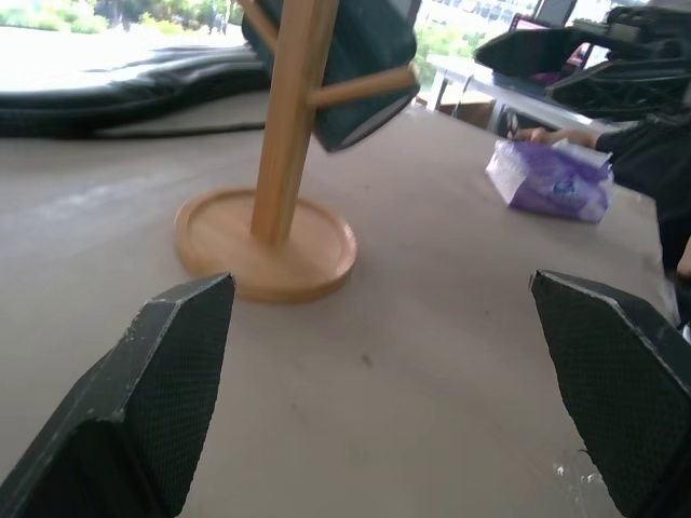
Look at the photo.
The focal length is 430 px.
Looking at the purple packet, how wide is it? Use inches. Answer: 3.1
Sanity check: how long is the purple packet really? Use inches. Answer: 5.5
how far is it the tree to the purple packet
Use inches. Answer: 13.1
how far away is the tree from the camera in this shot
Use inches. Answer: 11.0
How far does the purple packet lie from the point of view of this shot? Use inches. Answer: 17.9
